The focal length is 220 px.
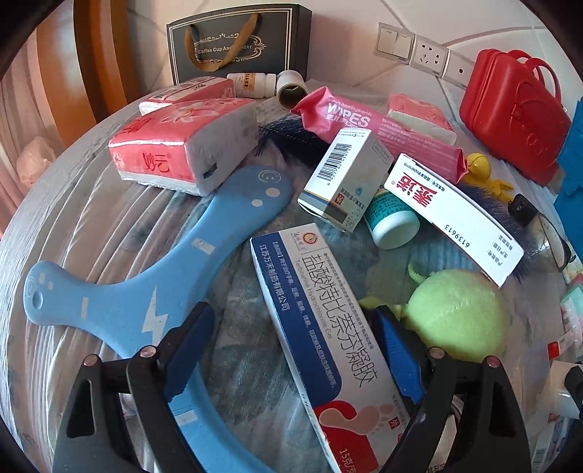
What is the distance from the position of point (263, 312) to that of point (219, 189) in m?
0.095

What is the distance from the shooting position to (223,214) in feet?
0.463

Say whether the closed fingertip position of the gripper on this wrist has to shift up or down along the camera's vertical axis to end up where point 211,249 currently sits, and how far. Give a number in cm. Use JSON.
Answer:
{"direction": "up", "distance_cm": 3.3}

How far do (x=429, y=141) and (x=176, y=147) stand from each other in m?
0.173

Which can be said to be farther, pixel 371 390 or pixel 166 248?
pixel 166 248

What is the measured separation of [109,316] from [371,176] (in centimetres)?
18.2

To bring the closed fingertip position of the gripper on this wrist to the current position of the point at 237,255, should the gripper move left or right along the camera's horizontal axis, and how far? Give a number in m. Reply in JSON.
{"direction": "left", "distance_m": 0.031}

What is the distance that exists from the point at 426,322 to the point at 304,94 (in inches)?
12.31

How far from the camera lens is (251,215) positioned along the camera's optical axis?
14.3 centimetres

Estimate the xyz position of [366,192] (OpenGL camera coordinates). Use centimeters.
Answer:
(4.8, 3.4, -13.2)

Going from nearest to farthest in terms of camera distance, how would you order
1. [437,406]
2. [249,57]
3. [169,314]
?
[437,406]
[169,314]
[249,57]

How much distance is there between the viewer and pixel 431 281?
0.100 metres

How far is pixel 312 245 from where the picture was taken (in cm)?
11.8

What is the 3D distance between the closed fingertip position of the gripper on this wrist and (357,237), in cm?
6.5

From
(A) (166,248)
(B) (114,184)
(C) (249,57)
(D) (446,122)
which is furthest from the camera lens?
(C) (249,57)

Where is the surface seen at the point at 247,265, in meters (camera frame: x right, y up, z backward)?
(-0.025, -0.011, -0.130)

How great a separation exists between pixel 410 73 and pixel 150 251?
57.1 cm

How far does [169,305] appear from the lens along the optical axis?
10.5cm

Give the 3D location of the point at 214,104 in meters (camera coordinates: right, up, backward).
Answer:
(-0.060, 0.113, -0.144)

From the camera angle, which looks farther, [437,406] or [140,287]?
[140,287]

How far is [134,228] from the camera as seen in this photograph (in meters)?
0.142

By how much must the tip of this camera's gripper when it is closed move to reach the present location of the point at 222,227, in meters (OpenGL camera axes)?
(-0.042, 0.047, -0.004)

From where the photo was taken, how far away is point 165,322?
10.0 cm

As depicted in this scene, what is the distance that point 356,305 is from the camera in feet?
0.330

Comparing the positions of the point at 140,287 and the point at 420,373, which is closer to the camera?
the point at 420,373

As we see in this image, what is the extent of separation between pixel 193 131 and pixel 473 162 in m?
0.257

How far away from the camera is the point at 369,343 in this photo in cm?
9.0
